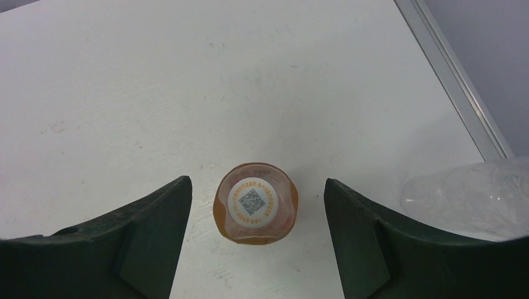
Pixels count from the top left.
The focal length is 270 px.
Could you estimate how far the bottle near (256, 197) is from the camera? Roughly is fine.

16 cm

